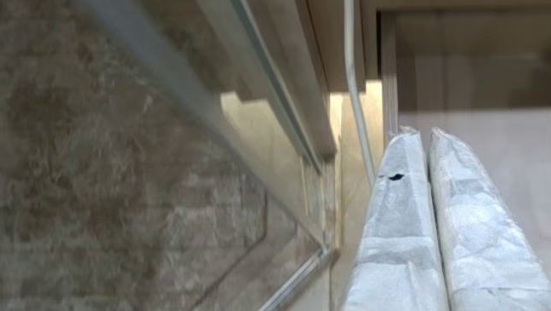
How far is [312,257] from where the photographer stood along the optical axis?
3.016ft

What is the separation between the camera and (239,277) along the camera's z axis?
94.0 cm

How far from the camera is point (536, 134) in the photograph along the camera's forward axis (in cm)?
71.6

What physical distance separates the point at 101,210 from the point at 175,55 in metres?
0.750

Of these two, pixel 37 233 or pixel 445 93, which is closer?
pixel 445 93

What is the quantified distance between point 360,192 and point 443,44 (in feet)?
1.083

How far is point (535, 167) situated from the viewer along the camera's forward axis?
0.706 metres

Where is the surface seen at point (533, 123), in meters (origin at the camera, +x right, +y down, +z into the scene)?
(0.357, -0.047, 0.721)

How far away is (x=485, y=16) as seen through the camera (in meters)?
0.652

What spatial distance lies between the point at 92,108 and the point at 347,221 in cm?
50.3

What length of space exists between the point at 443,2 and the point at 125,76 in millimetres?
589

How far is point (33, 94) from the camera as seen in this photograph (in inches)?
43.01

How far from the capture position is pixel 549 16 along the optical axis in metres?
0.642

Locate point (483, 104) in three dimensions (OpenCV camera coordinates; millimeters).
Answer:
(288, -73, 737)

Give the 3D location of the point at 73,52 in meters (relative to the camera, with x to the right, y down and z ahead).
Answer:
(-0.366, -0.190, 1.105)

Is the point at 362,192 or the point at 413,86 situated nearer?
the point at 413,86

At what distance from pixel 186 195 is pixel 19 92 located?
0.369 metres

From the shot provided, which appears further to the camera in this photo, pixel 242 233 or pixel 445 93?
pixel 242 233

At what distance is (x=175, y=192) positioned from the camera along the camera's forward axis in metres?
0.998

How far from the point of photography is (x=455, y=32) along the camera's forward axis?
0.695 m

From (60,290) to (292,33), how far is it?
0.646 meters
